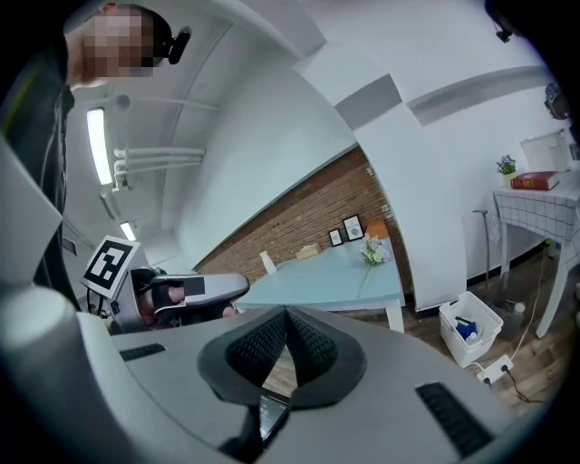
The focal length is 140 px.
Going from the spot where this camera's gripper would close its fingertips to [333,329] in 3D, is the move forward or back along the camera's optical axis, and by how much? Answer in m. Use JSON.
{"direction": "back", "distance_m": 0.039}

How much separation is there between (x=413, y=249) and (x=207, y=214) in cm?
283.7

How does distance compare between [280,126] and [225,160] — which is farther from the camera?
[225,160]

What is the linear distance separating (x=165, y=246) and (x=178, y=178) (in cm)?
284.4

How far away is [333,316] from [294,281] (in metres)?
0.87

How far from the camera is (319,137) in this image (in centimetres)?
95.1

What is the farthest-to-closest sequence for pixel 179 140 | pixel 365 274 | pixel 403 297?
pixel 179 140
pixel 403 297
pixel 365 274

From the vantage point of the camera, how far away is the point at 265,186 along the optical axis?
4.597ft

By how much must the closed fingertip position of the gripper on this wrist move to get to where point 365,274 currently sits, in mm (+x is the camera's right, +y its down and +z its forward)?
(354, 121, 454)

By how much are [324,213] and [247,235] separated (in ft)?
3.99

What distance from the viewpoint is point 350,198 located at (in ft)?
3.64

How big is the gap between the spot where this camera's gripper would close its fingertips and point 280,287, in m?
0.87

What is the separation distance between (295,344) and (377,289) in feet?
1.54

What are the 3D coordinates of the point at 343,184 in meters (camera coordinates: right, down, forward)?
(0.472, -0.447, 1.108)

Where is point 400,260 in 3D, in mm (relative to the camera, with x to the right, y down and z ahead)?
(956, 214, 980)

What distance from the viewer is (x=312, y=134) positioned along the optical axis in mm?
972

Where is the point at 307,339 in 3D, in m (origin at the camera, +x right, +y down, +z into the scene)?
(0.012, 0.066, 0.075)

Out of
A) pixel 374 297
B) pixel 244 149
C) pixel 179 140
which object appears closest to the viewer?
pixel 374 297

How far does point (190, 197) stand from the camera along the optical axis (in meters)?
2.56

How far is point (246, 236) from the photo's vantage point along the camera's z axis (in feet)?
6.63

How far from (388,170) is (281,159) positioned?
35.76 inches

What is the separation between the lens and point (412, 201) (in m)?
0.69

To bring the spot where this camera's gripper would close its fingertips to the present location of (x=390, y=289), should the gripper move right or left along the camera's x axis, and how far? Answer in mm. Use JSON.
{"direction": "right", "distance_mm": 347}

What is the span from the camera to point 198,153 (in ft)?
5.95

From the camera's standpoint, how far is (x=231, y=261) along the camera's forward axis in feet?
8.24

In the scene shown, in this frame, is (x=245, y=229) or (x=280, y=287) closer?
(x=280, y=287)

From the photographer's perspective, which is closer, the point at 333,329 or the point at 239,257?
the point at 333,329
